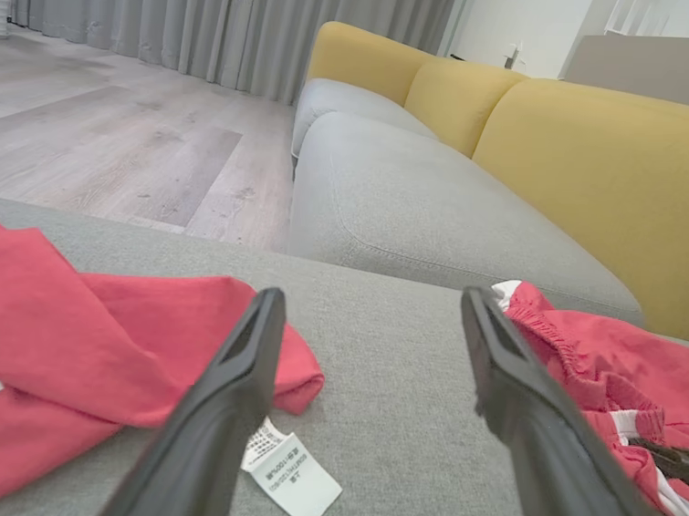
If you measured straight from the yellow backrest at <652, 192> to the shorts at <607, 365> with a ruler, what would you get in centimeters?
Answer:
68.1
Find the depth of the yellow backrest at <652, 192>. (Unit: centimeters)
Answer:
80.7
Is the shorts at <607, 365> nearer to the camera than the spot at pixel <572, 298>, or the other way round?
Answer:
shorts at <607, 365>
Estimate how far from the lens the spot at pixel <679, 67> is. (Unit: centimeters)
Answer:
118.6
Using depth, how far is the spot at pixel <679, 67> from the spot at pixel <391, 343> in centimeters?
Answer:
139.7
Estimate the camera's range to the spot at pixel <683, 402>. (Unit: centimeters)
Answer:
31.1
